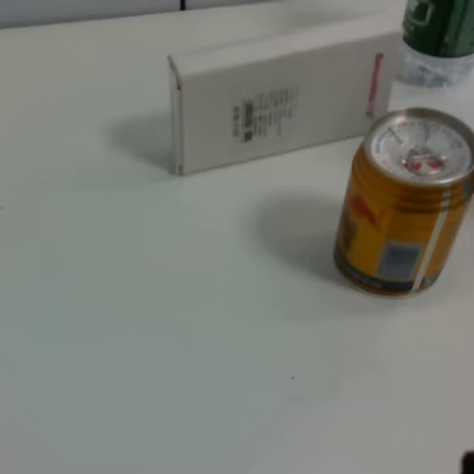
What's the overall length of the can, in centimetres? Digits only. -> 10.2
What's the actual width across the can, in centimetres? Digits only. -> 6.0
